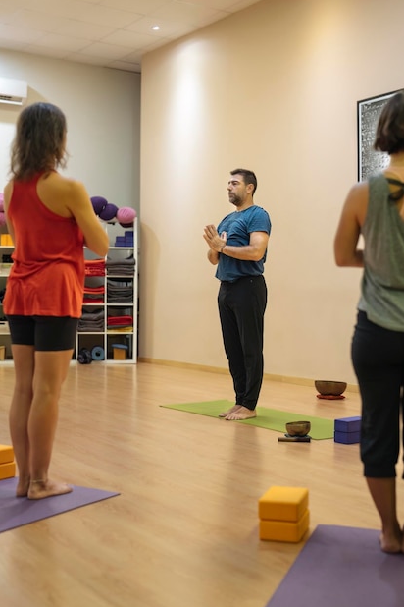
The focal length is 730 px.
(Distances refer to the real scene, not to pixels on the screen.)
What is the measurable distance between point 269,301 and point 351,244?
4.51 m

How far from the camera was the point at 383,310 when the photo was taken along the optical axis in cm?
187

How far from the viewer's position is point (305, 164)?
20.0 feet

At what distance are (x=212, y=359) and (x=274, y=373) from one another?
2.98 ft

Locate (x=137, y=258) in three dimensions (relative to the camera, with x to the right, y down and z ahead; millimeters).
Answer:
(-713, -495, 8142)

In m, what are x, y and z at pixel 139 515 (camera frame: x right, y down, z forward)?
(-0.20, 0.69, 2.39)

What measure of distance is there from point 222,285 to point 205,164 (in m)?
3.26

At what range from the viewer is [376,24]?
5486 mm

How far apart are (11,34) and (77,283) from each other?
18.9ft

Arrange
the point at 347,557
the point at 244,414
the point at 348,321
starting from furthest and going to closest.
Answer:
the point at 348,321
the point at 244,414
the point at 347,557

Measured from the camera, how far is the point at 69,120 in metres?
8.07

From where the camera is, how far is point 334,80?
5.84 meters

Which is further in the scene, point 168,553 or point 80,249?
point 80,249

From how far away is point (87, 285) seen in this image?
8.13 meters

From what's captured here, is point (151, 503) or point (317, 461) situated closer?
point (151, 503)

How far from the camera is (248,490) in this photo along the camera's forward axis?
2.70 m

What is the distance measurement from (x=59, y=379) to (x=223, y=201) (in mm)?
4757

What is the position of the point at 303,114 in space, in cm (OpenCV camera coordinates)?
(85, -158, 613)

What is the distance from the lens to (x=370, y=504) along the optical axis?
2497mm

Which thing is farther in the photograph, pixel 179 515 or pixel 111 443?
pixel 111 443

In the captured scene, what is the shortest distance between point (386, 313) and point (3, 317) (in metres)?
6.24

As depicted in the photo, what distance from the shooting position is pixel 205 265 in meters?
7.22

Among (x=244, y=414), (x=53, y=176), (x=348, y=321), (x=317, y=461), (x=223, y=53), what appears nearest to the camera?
(x=53, y=176)
